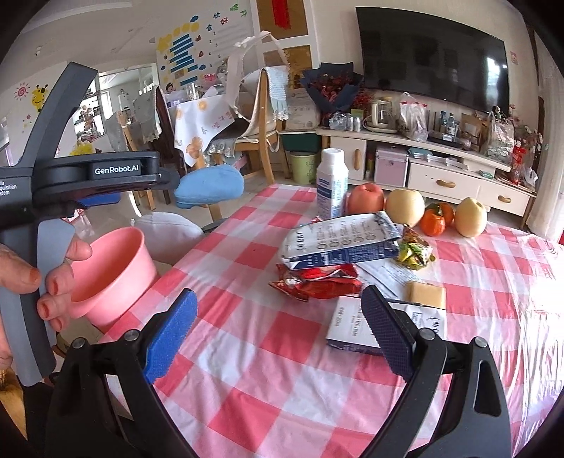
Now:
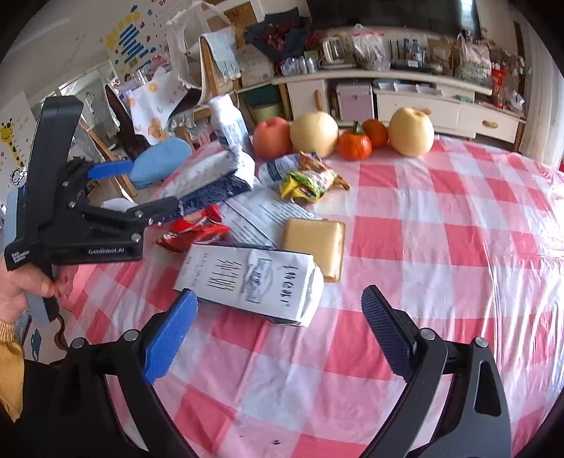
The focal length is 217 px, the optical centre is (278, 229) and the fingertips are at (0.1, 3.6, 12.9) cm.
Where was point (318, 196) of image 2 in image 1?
[425, 265]
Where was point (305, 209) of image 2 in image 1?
[414, 273]
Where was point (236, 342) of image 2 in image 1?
[379, 382]
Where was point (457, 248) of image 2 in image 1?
[501, 307]
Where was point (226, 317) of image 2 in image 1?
[366, 362]
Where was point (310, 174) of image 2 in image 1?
[421, 247]
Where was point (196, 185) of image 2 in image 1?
[349, 240]
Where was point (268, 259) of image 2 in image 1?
[420, 313]
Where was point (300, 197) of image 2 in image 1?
[413, 264]
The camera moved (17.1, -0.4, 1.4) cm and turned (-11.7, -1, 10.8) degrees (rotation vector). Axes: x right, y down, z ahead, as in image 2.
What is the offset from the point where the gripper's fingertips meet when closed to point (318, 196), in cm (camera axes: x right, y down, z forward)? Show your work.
Same point in image 1: (425, 265)
Lens distortion: too large to triangulate
Depth by eye ≈ 24.2 cm
Right of the camera ≈ 4.6 cm
Down from the camera ≈ -3.8 cm
From the fingertips = (right, down, depth) - fingertips = (4.6, -3.8, 24.2) - (0.1, 3.6, 12.9) = (4.5, -7.4, 11.3) cm
If I closed now, would that point be between the fingertips? no
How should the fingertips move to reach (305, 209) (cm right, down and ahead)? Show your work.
Same point in image 1: (414, 273)
Lens distortion: too large to triangulate
Depth by eye ≈ 26.7 cm
Right of the camera ≈ 3.4 cm
Down from the camera ≈ -2.6 cm
From the fingertips = (right, down, depth) - fingertips = (3.4, -2.6, 26.7) - (0.1, 3.6, 12.9) = (3.3, -6.2, 13.8) cm
If I closed now, would that point be between the fingertips? no
